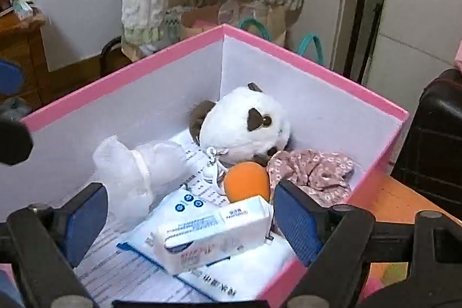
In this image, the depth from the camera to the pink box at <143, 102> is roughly 370 mm.
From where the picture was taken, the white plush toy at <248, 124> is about 346 mm away.
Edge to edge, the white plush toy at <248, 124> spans 70 mm.
